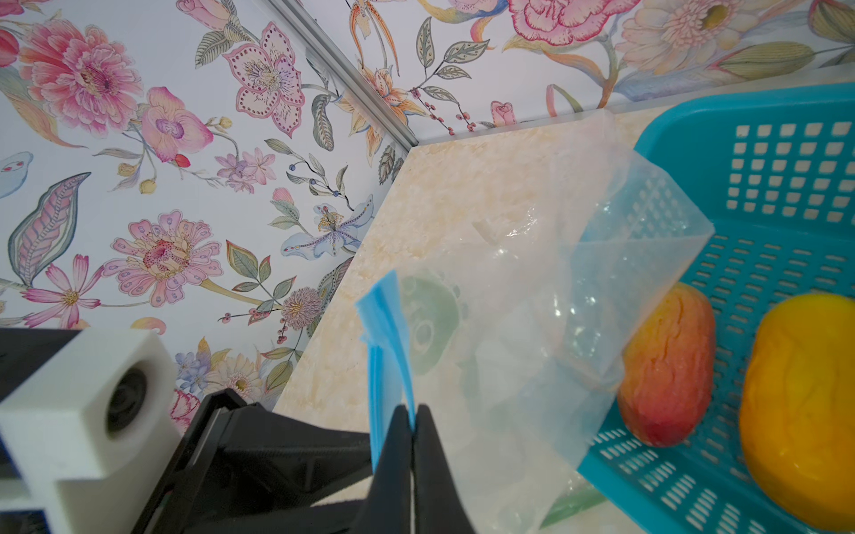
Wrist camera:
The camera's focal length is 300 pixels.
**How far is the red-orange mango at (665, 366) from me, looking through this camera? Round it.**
Around 0.20m.

